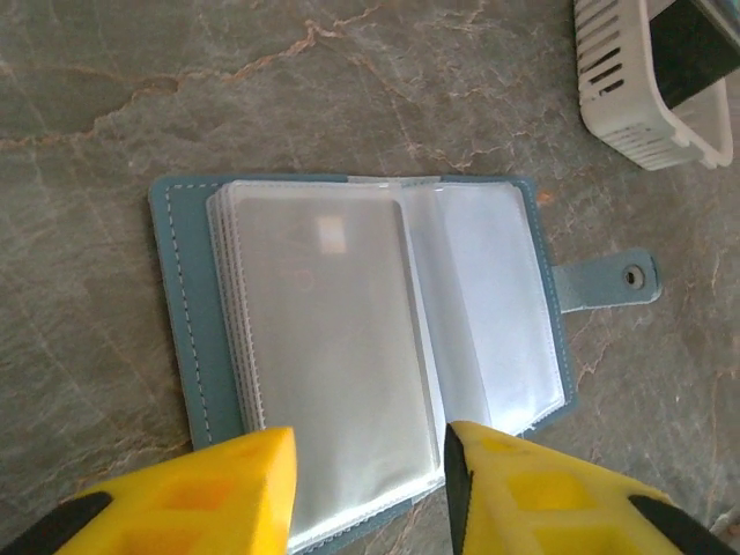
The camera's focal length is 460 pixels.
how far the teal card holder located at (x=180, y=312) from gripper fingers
From the end effector fingertips to the teal card holder located at (x=180, y=312) it is 5.4 centimetres.
